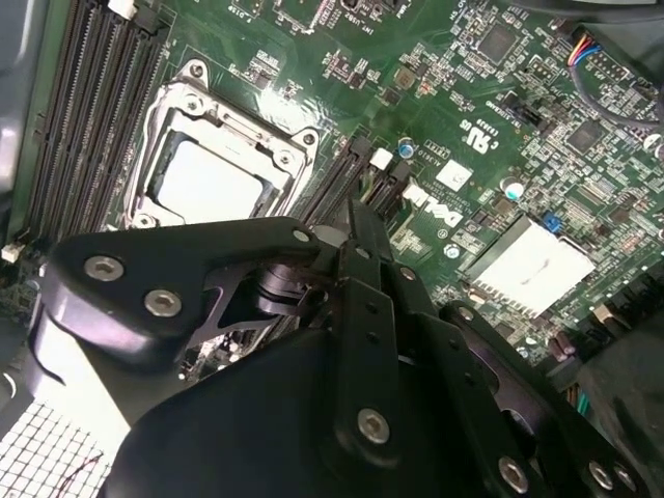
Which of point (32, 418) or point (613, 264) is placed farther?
point (32, 418)

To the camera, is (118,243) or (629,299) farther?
(629,299)

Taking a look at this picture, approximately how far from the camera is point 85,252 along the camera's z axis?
7.4 centimetres

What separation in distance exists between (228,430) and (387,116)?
15.3 cm

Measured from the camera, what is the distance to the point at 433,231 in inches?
8.32

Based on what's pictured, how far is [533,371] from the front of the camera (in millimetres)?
111

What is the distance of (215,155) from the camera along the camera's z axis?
19.0 centimetres

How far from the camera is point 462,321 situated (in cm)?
12.1

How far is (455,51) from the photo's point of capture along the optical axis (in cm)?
16.6

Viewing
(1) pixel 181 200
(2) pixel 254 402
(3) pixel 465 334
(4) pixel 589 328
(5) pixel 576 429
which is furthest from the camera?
(4) pixel 589 328

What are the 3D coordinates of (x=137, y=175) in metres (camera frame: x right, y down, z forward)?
(-0.095, -0.035, 0.202)

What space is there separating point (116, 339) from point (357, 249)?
7.6cm

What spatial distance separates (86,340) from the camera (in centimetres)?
6.9

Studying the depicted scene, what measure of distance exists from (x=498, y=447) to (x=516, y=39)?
6.13 inches

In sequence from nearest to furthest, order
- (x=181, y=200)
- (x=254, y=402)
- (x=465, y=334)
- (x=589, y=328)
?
(x=254, y=402) → (x=465, y=334) → (x=181, y=200) → (x=589, y=328)

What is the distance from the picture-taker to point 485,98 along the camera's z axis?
0.574 ft

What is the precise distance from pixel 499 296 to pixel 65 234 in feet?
0.799

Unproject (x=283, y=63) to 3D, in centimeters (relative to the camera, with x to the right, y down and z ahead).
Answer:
(-2.0, -7.7, 17.3)

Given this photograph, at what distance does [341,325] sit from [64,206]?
201 mm

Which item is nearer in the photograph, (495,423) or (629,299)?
(495,423)

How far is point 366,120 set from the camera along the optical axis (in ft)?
0.603

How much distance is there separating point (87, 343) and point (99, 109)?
156mm

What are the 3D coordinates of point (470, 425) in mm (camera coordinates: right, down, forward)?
(25, 32, 73)
